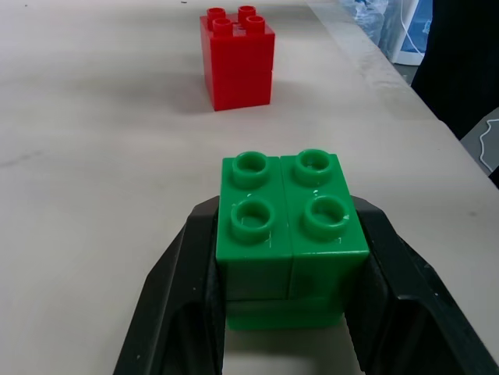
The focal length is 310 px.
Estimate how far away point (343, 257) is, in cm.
6.7
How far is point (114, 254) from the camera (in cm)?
10.0
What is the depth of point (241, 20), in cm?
15.3
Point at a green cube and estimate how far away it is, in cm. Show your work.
Location: (292, 225)
Edge pixels: (216, 240), (364, 237)
Apparent span = √((364 − 216)² + (240 − 237)²) = 148 px
Physical span ≈ 3.4 cm
Distance = focal length × physical span ÷ apparent span = 310 × 3.4 ÷ 148 = 7.1 cm
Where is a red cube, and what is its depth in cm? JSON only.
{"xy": [236, 56], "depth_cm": 14.6}
